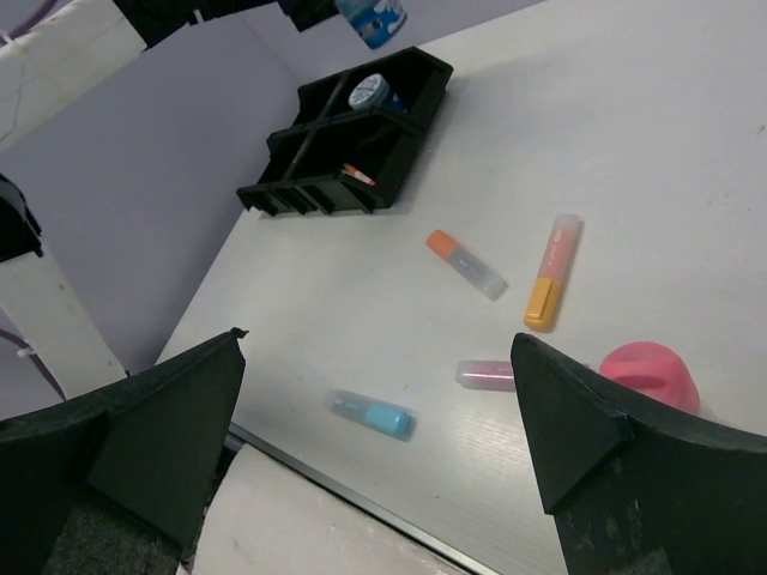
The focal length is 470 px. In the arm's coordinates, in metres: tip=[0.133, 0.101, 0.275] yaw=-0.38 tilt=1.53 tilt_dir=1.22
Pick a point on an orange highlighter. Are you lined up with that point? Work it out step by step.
Orange highlighter: at (563, 240)
Going straight down, the gripper lands at: (616, 501)
Error right in the image ≈ 0.016 m (as if seen from straight overhead; perspective puts the point's pixel left of the landing spot)
Error up in the image ≈ 0.219 m
Image right, in the arm's axes = (cos(yaw), sin(yaw)) = (cos(-0.38), sin(-0.38)) = (0.929, -0.371)
Image up, in the arm's axes = (-sin(yaw), cos(yaw)) = (0.371, 0.929)
Move = error right × image right + error up × image up = 0.016 × (0.929, -0.371) + 0.219 × (0.371, 0.929) = (0.096, 0.198) m
Goal = tip + move = (0.133, 0.101) + (0.096, 0.198) = (0.229, 0.299) m
Length of the move = √(0.096² + 0.198²) = 0.220 m
Lined up (within 0.02 m)? 0.220 ≥ 0.02, so no
